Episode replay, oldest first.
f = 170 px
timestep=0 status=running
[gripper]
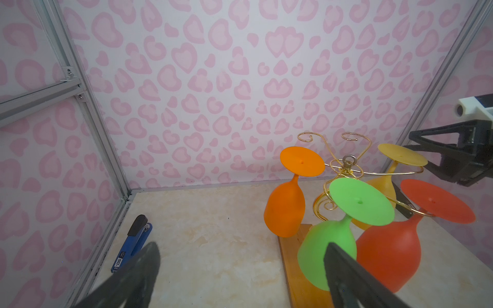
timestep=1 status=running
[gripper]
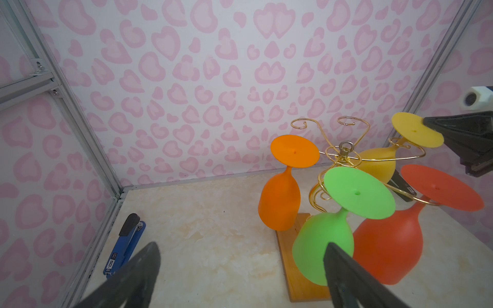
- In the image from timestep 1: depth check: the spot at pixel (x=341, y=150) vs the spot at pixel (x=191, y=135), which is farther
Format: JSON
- {"answer": "spot at pixel (x=191, y=135)"}
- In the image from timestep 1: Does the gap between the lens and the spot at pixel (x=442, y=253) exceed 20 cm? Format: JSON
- {"answer": true}
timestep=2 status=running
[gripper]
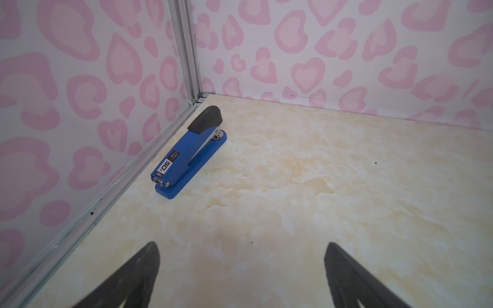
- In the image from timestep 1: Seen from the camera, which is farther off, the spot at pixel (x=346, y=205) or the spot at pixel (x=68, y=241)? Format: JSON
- {"answer": "spot at pixel (x=68, y=241)"}
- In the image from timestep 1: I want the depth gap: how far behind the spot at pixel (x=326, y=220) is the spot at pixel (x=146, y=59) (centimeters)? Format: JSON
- {"answer_cm": 23.3}
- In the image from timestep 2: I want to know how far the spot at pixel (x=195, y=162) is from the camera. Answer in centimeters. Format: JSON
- {"answer_cm": 27.1}
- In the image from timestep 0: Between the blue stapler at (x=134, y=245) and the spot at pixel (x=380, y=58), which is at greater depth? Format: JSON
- {"answer": "spot at pixel (x=380, y=58)"}
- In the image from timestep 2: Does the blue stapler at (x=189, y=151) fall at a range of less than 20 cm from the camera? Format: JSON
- {"answer": false}
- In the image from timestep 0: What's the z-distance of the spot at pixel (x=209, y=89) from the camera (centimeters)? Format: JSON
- {"answer_cm": 57.0}
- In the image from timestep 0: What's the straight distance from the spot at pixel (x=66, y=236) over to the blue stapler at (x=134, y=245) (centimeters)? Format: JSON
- {"answer_cm": 17.0}
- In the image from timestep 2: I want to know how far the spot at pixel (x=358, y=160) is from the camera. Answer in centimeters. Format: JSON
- {"answer_cm": 28.2}
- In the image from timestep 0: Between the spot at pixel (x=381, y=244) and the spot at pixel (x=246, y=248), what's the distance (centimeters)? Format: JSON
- {"answer_cm": 34.8}
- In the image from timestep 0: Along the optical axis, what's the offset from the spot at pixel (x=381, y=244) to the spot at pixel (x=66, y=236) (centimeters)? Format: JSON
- {"answer_cm": 17.8}
